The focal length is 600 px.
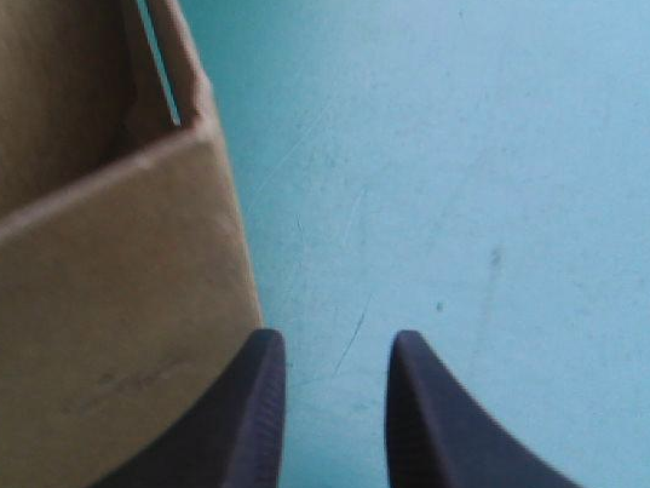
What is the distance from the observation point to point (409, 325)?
27.4 cm

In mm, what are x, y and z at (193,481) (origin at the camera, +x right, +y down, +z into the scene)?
(-15, 27, 70)

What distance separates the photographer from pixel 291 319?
0.902ft

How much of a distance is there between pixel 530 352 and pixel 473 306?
31 millimetres

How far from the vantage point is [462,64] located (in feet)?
1.061

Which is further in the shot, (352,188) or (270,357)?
(352,188)

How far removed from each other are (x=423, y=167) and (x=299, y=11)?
119 mm

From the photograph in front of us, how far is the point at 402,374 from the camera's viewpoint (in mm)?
102

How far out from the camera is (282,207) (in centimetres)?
29.4

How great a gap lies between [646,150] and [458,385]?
263 millimetres

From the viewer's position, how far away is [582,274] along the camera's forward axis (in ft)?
0.929

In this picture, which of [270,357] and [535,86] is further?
[535,86]

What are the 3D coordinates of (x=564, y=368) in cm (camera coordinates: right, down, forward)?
(10.6, 5.5, 26.8)

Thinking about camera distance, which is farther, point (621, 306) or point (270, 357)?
point (621, 306)

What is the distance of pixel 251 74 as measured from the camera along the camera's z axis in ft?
1.052

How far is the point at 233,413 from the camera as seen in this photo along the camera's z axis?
3.43 inches

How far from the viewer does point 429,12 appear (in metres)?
0.335

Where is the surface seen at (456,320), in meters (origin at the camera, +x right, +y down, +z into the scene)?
(0.060, 0.035, 0.275)

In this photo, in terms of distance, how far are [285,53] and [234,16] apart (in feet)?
0.127

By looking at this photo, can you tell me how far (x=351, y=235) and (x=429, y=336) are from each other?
5.9 centimetres

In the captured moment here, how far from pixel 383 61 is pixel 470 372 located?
170mm
